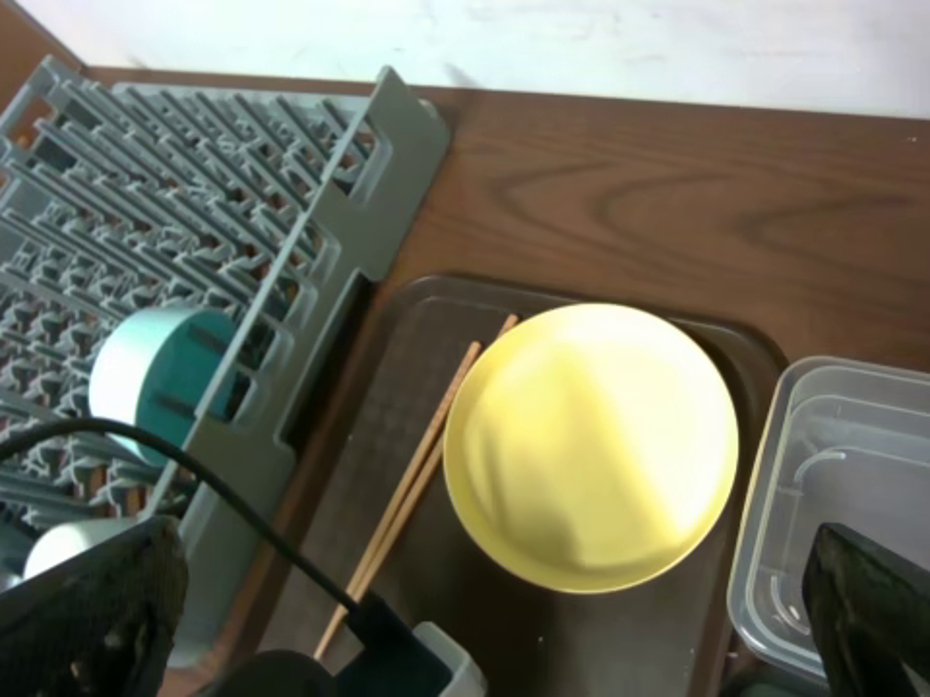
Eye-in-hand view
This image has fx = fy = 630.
the plate at (x=593, y=419) width across ... 0.184m.
measured depth of the plate at (x=593, y=419) ... 0.416m.
